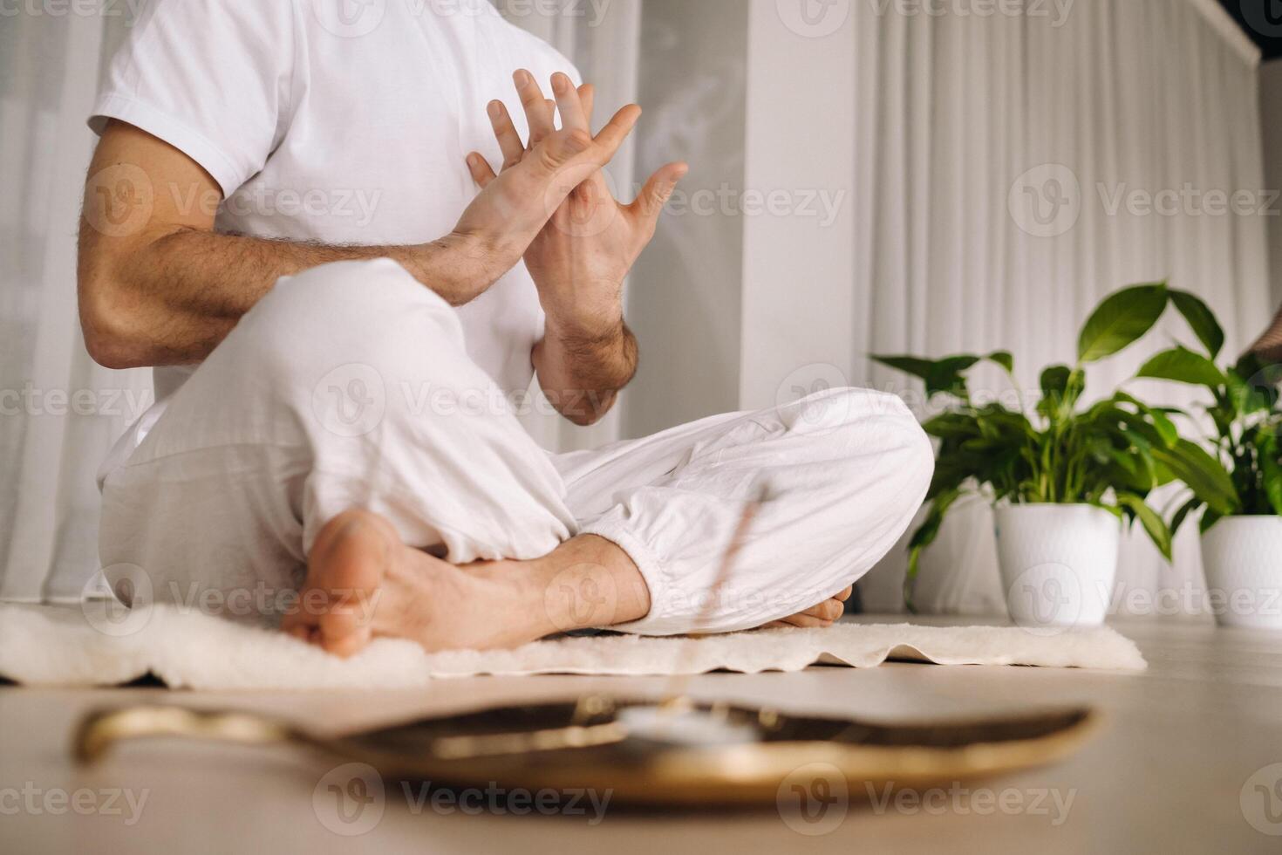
[INFO] the loose white trousers depth: 107.4 cm
